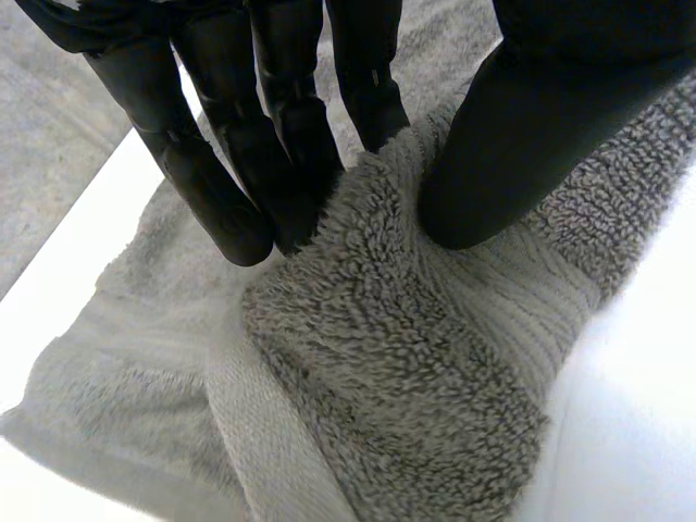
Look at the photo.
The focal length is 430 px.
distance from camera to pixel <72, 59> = 49 cm
